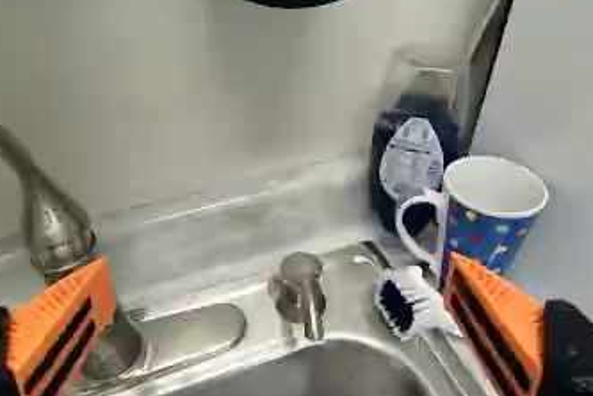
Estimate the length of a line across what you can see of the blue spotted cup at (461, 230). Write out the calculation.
True size ≈ 13.6 cm
Opposite edges: (423, 262), (532, 173)
Size in the image = √((532 − 423)² + (262 − 173)²) = 141 px
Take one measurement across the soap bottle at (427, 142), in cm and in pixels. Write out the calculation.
True size ≈ 8.5 cm
Opposite edges: (372, 137), (459, 146)
Size in the image = √((459 − 372)² + (146 − 137)²) = 87 px
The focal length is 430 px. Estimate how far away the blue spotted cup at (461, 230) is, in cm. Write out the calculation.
Distance from the camera = focal length × true size / size in the image = 430 × 13.6 / 141 = 41.5 cm
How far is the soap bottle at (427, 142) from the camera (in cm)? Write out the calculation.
Distance from the camera = focal length × true size / size in the image = 430 × 8.5 / 87 = 42.0 cm
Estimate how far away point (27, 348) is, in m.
0.123
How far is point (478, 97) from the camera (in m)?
0.459
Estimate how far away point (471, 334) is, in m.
0.159
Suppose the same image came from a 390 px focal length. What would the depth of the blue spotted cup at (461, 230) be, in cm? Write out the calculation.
Distance from the camera = focal length × true size / size in the image = 390 × 13.6 / 141 = 37.6 cm
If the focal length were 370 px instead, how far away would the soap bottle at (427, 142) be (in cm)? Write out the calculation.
Distance from the camera = focal length × true size / size in the image = 370 × 8.5 / 87 = 36.1 cm
